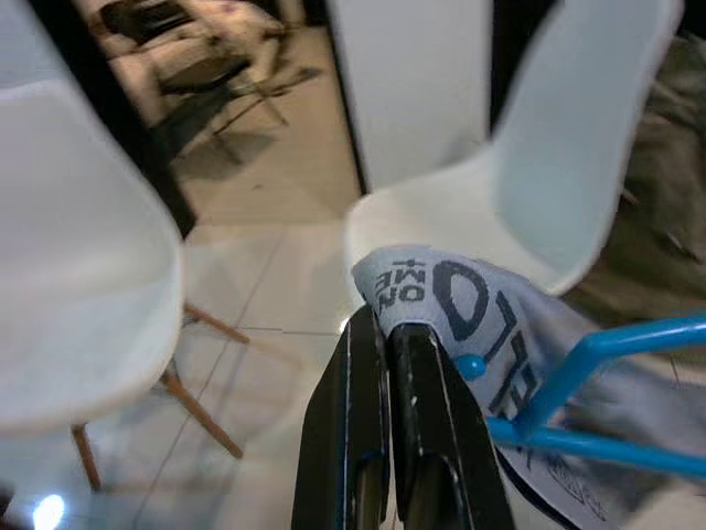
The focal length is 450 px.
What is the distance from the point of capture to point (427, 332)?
0.289 feet

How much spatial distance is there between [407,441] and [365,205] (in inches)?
34.99

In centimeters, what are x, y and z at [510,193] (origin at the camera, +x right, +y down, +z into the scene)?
(29.4, -13.8, 88.0)

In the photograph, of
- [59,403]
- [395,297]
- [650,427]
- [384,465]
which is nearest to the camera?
[384,465]

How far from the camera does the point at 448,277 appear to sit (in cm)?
11.1

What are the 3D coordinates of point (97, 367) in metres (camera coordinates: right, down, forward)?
(-0.481, 0.188, 0.819)

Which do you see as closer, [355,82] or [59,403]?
[59,403]

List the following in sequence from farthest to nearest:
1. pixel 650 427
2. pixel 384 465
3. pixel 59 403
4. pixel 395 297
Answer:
1. pixel 59 403
2. pixel 650 427
3. pixel 395 297
4. pixel 384 465

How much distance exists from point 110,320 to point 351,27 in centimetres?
80.9

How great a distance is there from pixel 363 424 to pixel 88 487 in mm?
1264

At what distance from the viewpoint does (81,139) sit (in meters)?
0.847

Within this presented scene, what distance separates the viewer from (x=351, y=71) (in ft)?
3.563

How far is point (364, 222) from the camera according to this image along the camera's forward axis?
91.6cm

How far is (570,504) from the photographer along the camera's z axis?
0.138 meters

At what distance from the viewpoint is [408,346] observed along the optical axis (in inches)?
3.31

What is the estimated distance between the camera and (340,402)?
74mm

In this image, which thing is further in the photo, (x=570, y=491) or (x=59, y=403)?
(x=59, y=403)

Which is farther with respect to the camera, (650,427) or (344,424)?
(650,427)

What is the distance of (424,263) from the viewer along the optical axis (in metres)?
0.112

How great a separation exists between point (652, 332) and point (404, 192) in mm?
862

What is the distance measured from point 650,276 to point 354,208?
2.080ft

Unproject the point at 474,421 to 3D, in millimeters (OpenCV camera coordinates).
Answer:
(18, 25, 72)

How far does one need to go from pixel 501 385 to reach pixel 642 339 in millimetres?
37
